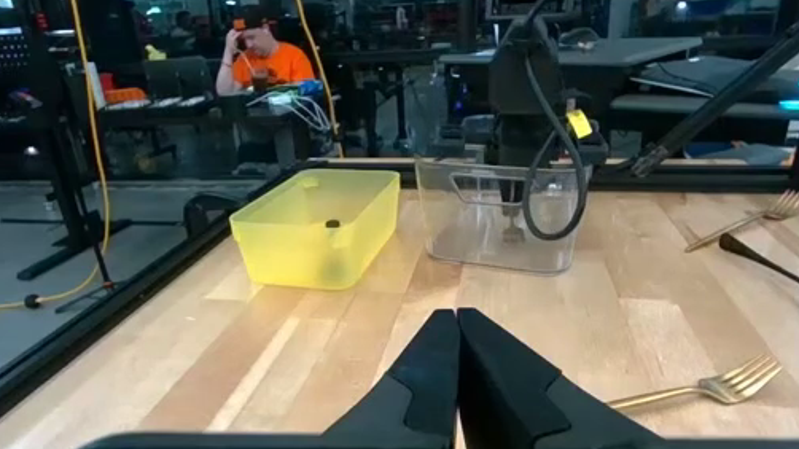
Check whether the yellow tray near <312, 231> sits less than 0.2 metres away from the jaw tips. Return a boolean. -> False
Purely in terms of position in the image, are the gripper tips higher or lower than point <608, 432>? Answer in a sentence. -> The gripper tips are higher in the image.
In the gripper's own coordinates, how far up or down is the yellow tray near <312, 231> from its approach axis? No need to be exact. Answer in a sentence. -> In the gripper frame, the vertical correction needed to align with the yellow tray near <312, 231> is 0.10 metres down.
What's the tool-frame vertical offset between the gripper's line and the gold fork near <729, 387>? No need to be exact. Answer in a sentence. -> In the tool frame, the up-or-down offset from the tool line to the gold fork near <729, 387> is 0.15 metres down.
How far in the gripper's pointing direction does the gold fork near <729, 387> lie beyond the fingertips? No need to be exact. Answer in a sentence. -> The gold fork near <729, 387> lies ahead of the gripper tips, along the gripper axis, by 0.19 metres.
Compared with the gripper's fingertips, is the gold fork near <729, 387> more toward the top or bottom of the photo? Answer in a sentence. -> The gold fork near <729, 387> is closer to the bottom edge than the gripper's fingertips.
